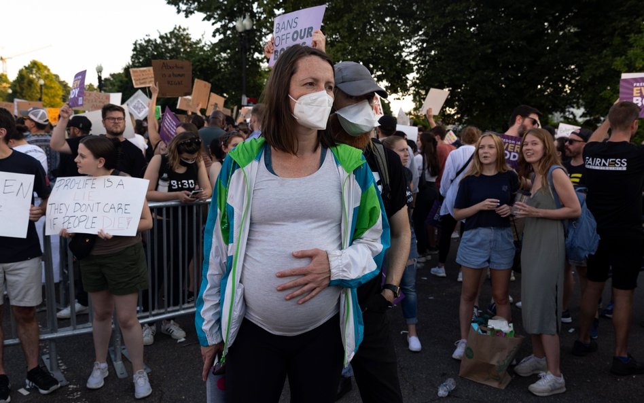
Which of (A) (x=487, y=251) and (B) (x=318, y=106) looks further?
(A) (x=487, y=251)

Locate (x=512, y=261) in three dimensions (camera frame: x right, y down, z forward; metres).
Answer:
(1.63, 0.51, 4.05)

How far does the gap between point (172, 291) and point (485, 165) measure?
314 centimetres

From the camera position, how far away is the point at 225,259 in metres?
1.94

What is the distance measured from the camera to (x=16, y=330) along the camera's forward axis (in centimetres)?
390

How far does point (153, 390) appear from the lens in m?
3.67

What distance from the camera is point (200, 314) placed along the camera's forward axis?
1.90 meters

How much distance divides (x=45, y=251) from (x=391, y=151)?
2.94 meters

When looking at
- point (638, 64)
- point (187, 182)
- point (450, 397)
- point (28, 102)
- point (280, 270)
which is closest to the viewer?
point (280, 270)

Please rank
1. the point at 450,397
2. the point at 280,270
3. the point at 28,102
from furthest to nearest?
the point at 28,102
the point at 450,397
the point at 280,270

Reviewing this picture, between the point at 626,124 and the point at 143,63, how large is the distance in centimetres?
3793

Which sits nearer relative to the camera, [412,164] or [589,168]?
[589,168]

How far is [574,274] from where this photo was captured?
7.18 m

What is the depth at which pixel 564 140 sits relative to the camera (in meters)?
6.94

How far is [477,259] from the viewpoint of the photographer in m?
4.05

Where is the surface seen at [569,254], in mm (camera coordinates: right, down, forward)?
(1979, 423, 3779)

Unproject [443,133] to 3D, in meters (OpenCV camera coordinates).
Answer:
(2.20, -1.23, 8.53)

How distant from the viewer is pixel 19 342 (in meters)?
3.67

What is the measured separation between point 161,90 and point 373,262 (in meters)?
9.92

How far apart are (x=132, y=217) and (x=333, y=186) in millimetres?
2178

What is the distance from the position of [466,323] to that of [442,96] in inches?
275

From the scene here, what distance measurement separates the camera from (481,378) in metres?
3.82

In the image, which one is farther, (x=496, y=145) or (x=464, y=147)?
(x=464, y=147)
